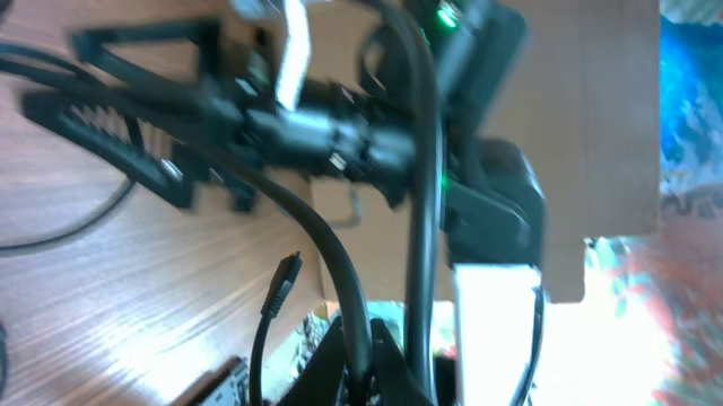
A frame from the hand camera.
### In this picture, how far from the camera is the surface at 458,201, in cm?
19.8 cm

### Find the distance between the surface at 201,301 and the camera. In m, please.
0.584 m

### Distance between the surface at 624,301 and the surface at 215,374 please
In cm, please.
227.1 cm

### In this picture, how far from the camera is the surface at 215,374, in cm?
60.5 cm

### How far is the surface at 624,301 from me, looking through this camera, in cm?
205.6 cm

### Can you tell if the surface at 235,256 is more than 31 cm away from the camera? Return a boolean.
true

